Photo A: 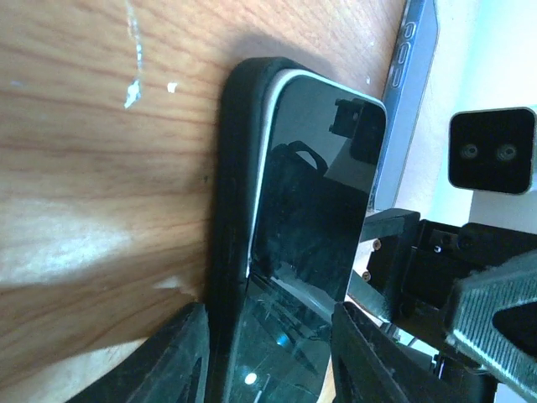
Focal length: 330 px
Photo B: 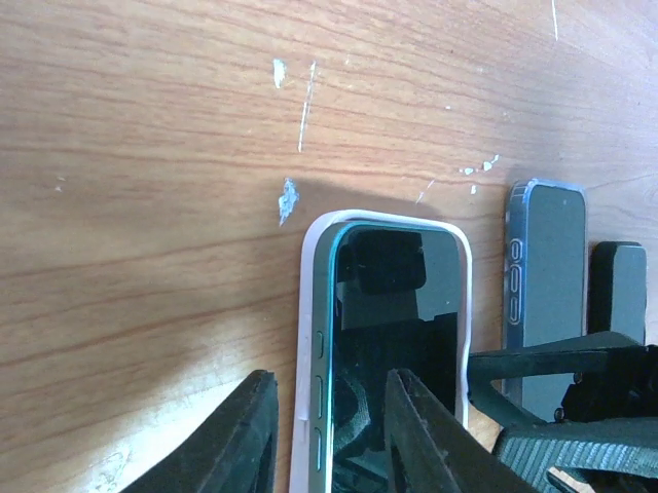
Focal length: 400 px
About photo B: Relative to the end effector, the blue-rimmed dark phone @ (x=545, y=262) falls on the right.
